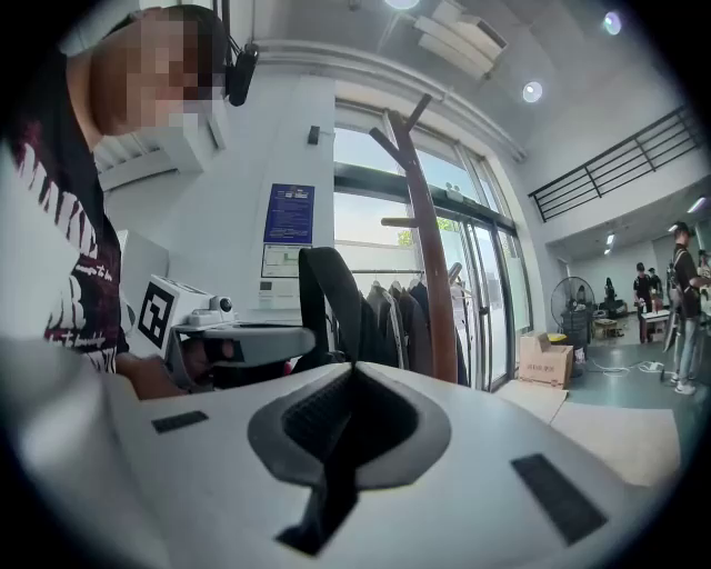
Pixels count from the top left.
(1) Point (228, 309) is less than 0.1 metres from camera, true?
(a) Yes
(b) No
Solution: b
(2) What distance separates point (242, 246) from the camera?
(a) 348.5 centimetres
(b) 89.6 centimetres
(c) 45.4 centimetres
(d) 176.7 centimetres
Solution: b
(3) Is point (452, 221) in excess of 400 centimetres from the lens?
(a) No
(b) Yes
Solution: a
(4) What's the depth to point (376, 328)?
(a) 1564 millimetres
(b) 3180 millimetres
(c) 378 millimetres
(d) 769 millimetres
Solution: d
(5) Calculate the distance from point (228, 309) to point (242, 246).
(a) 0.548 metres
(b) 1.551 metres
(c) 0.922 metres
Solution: c
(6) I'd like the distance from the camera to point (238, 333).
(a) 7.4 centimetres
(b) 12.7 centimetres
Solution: b
